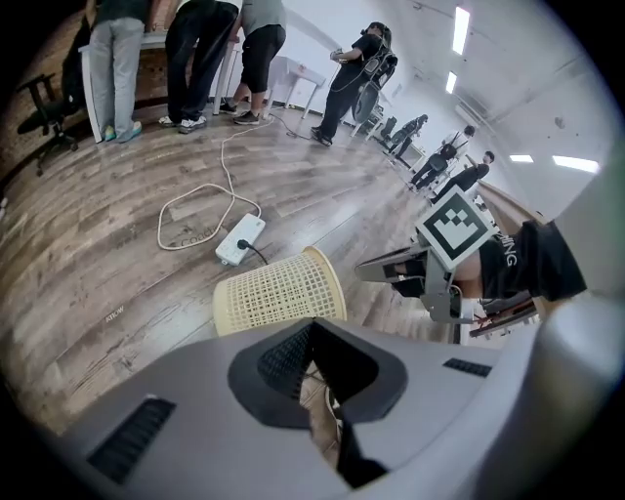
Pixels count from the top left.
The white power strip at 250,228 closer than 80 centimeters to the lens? Yep
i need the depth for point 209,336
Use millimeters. About 336 millimeters from the camera.
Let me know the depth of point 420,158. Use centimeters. That's 388 centimeters.
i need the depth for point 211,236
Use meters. That's 0.49 meters.
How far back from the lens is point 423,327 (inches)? About 27 inches from the camera.
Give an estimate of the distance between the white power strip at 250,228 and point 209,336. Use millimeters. I'd say 399 millimeters.
